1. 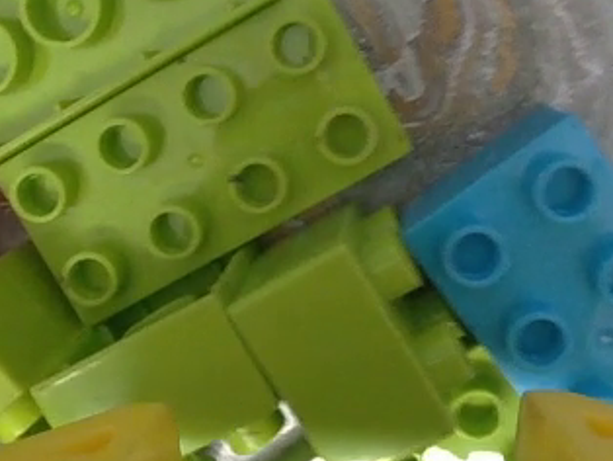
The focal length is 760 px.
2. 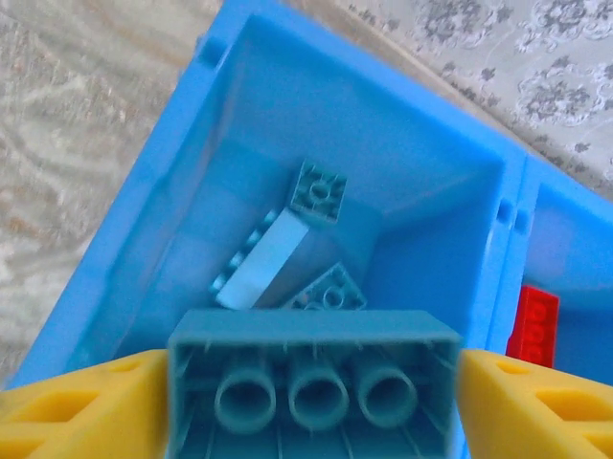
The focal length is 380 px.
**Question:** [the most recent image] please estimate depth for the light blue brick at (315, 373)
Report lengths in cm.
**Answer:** 7.9

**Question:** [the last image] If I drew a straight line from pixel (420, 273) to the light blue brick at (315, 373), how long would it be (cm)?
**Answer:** 13.5

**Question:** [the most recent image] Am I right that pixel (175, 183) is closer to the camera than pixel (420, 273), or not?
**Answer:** yes

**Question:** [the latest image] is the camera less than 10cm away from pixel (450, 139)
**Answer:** no

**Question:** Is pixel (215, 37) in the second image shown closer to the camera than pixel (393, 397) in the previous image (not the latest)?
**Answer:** no

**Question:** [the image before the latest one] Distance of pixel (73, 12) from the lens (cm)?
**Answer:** 12.2

